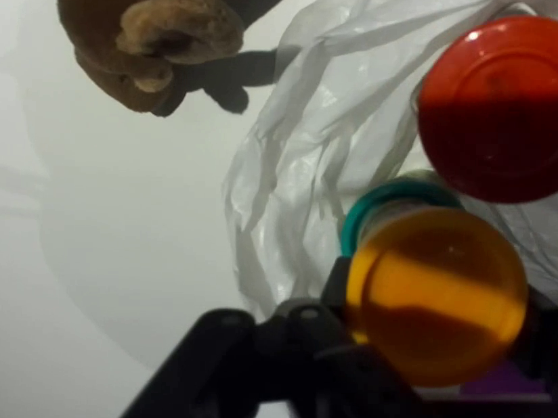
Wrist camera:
### So how far away from us is the round red plastic lid located at (514,107) in this picture?
[A] 73 mm
[B] 111 mm
B

### Checking: how far is the surface at (389,332) from my camera right now?
[A] 34 mm
[B] 68 mm
[C] 138 mm
[D] 277 mm
C

### Between the surface at (253,30) and the surface at (265,147), which is at greater depth?
[A] the surface at (253,30)
[B] the surface at (265,147)
A

### The surface at (11,25): how much farther than the surface at (552,115)?
[A] 103 mm
[B] 341 mm
[C] 619 mm
[D] 188 mm
D

### hey which is further back, the surface at (80,262) or the surface at (552,182)
[A] the surface at (80,262)
[B] the surface at (552,182)
A

